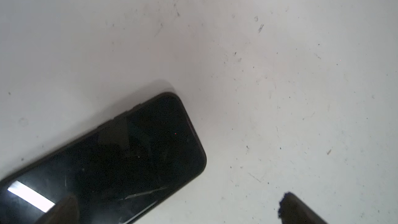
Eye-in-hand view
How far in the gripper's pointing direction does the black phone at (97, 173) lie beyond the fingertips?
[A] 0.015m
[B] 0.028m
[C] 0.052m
C
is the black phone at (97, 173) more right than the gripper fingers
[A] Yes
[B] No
B
